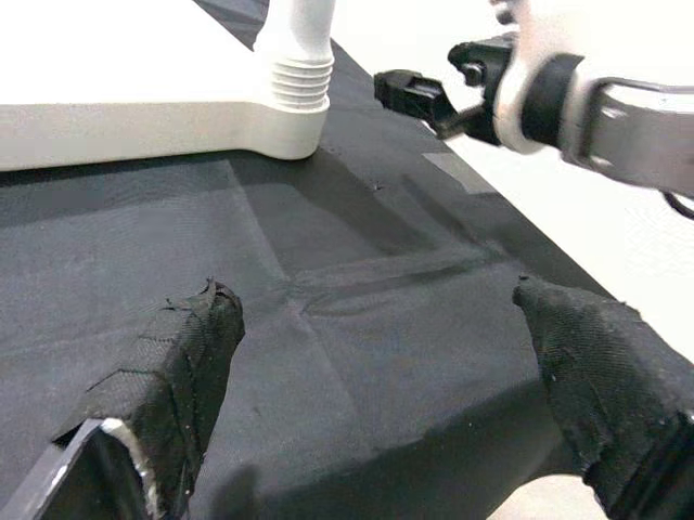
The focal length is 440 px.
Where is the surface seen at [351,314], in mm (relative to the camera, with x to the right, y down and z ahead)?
(0, 28, 227)

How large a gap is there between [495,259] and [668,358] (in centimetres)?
23.1

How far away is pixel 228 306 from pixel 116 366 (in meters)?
0.030

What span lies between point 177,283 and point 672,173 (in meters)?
0.230

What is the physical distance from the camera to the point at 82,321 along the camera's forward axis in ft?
0.605

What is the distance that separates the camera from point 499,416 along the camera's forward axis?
210mm

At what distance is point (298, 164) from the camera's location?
0.319 meters

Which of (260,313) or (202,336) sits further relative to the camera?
(260,313)

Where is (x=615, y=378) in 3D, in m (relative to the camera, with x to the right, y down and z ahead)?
(0.043, 0.020, 0.072)

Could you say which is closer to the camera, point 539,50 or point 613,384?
point 613,384

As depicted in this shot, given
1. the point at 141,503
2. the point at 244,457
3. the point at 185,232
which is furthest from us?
the point at 185,232

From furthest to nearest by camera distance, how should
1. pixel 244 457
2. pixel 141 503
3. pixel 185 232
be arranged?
1. pixel 185 232
2. pixel 244 457
3. pixel 141 503

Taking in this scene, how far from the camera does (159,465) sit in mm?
67

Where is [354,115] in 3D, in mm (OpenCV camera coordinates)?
(1, -132, 403)

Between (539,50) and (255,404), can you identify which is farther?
(539,50)

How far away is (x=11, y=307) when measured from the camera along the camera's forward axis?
0.591 ft

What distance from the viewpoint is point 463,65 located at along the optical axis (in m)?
0.254

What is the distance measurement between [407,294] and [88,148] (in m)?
0.198

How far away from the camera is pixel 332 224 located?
0.909 ft

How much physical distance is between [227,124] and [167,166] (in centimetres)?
4.7

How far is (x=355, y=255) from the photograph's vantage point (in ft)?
0.858

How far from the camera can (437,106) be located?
26.0cm

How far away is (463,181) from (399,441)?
0.238 m
